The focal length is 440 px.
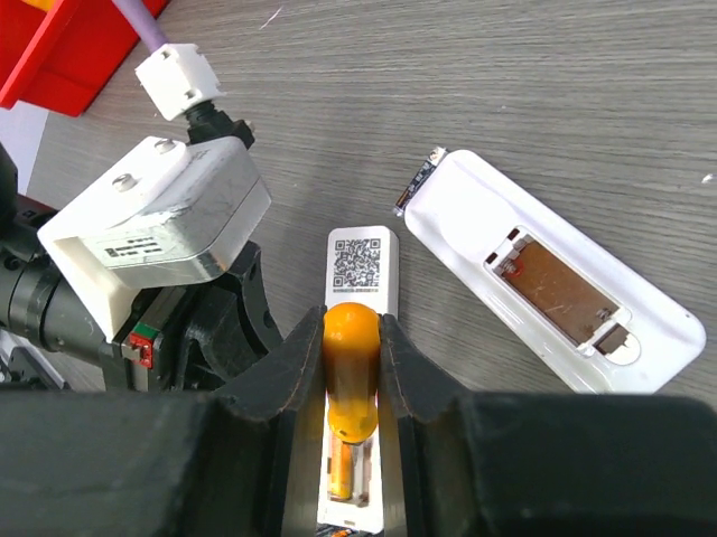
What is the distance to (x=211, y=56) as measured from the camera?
14.83 inches

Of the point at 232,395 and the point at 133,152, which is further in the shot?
the point at 133,152

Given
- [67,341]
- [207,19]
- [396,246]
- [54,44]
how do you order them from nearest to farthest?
[67,341] → [396,246] → [207,19] → [54,44]

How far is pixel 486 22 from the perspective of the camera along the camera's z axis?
230 millimetres

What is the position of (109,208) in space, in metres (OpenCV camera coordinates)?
(-0.066, -0.016, 0.115)

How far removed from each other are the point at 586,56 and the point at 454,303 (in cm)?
12.9

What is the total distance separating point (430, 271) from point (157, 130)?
32.1 centimetres

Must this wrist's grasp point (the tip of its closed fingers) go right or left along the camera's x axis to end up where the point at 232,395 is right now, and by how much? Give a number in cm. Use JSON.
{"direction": "left", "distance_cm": 2.0}

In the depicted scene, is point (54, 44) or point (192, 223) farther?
point (54, 44)

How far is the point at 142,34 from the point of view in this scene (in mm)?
136

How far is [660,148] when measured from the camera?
17.7 centimetres

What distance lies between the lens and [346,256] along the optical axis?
23.4 centimetres

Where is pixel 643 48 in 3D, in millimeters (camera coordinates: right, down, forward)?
(121, -94, 186)

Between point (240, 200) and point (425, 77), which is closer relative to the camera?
point (240, 200)

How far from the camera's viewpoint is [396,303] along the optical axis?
0.229 m

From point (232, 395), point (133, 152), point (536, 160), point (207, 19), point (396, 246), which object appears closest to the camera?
point (232, 395)

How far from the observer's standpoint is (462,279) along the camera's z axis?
0.199 m

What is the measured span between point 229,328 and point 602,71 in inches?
7.68

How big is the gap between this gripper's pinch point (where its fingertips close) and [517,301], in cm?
7.5

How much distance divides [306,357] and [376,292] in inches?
4.78

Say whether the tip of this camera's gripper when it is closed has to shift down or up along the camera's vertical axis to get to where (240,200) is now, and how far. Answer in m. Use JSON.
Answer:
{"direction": "up", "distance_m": 0.037}

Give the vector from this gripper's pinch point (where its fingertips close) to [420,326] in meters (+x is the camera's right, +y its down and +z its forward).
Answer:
(0.034, 0.012, 0.077)

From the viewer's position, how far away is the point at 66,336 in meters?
0.173

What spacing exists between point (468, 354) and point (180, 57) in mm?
169

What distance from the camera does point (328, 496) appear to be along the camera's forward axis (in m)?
0.221

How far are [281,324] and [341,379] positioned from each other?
17.1 cm

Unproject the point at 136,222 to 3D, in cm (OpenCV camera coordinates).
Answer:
(-5.6, -1.2, 10.9)
